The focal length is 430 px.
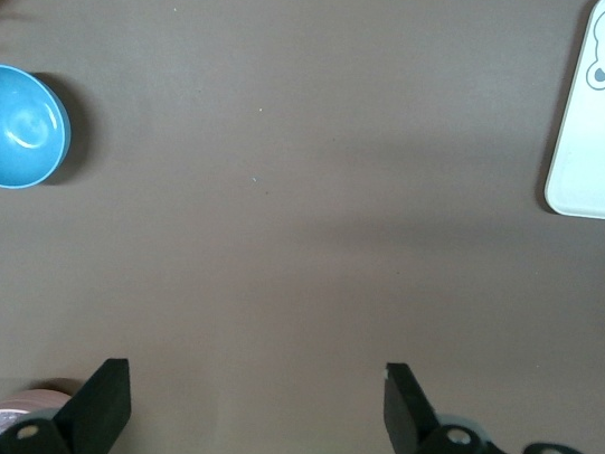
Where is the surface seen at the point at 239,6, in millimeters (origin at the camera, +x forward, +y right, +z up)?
(489, -72, 253)

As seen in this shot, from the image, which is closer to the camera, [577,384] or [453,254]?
[453,254]

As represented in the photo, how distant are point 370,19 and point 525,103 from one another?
0.214 metres

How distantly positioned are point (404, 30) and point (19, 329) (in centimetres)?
63.2

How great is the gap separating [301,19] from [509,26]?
0.798 ft

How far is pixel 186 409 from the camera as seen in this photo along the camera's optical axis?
621mm

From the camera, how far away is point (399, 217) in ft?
1.845

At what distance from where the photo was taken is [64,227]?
544mm

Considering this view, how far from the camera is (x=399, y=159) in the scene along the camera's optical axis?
54.3 cm

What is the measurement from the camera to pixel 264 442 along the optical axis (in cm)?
64.1

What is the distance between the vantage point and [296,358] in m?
0.607

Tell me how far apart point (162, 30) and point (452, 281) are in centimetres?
48.1

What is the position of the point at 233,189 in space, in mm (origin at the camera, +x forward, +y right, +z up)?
(543, -88, 47)

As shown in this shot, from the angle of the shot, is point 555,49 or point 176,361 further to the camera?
point 176,361

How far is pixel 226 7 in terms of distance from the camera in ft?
1.600

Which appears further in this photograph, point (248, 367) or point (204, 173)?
point (248, 367)

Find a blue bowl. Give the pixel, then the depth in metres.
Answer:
[7, 126], 0.491 metres

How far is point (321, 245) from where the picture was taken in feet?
1.859
